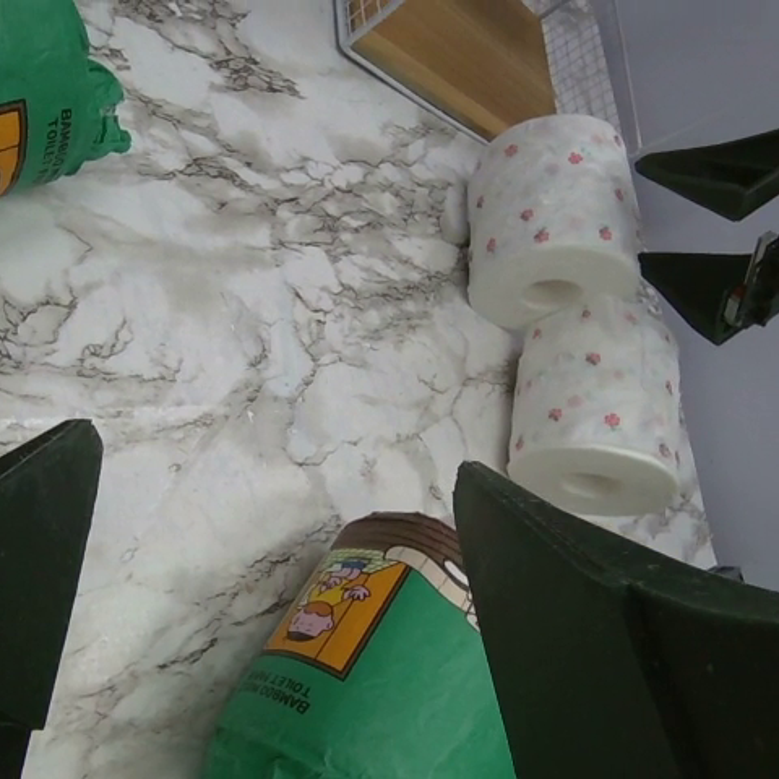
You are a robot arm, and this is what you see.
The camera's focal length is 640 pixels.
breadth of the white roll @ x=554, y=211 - 10.8cm.
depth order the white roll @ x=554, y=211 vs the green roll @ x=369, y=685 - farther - The white roll.
